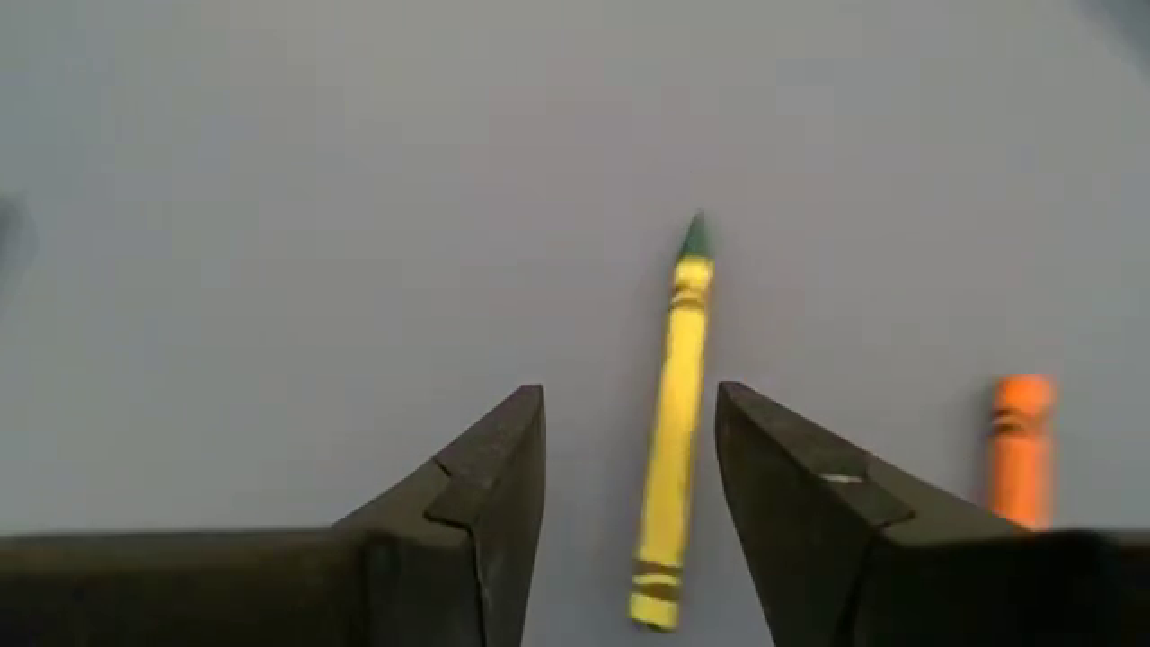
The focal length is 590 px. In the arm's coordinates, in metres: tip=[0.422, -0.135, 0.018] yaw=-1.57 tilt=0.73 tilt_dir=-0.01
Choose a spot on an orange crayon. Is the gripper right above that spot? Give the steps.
Orange crayon: pixel (1021, 441)
Spot straight below the gripper: (622, 441)
Offset right in the image ≈ 0.088 m
Offset up in the image ≈ 0.000 m
Image right, in the arm's axes = (cos(yaw), sin(yaw)) = (cos(-1.57), sin(-1.57)) = (0.001, -1.000)
Image up, in the arm's axes = (-sin(yaw), cos(yaw)) = (1.000, 0.001)
Move = offset right × image right + offset up × image up = 0.088 × (0.001, -1.000) + 0.000 × (1.000, 0.001) = (0.000, -0.088) m
Goal = tip + move = (0.422, -0.135) + (0.000, -0.088) = (0.422, -0.223) m
Length of the move = √(0.000² + (-0.088)²) = 0.088 m
Lined up (within 0.02 m)? 0.088 ≥ 0.02, so no
